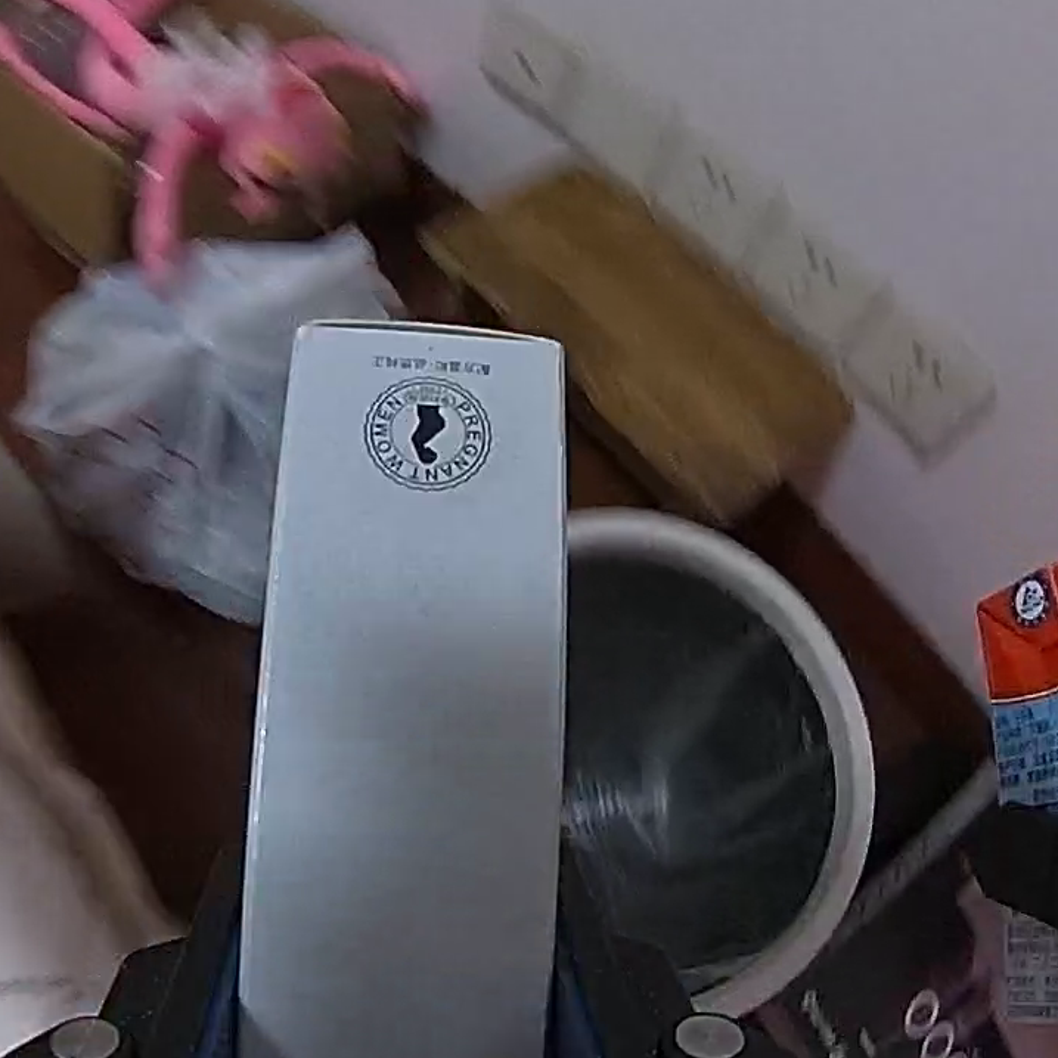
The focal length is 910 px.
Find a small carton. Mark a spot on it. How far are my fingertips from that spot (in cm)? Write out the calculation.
Where the fingertips would meet: at (393, 869), depth ≈ 13.1 cm
Small carton: at (396, 953), depth ≈ 9.0 cm
Forward = object depth - fingertip depth = 9.0 - 13.1 = -4.1 cm
Right of the fingertips ≈ 0.0 cm
Down from the fingertips ≈ -0.1 cm
Total distance = √(forward² + right² + down²) = √((-4.1)² + 0.0² + (-0.1)²) = 4.1 cm
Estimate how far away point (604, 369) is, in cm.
54.8
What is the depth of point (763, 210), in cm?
51.0
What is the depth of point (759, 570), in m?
0.435
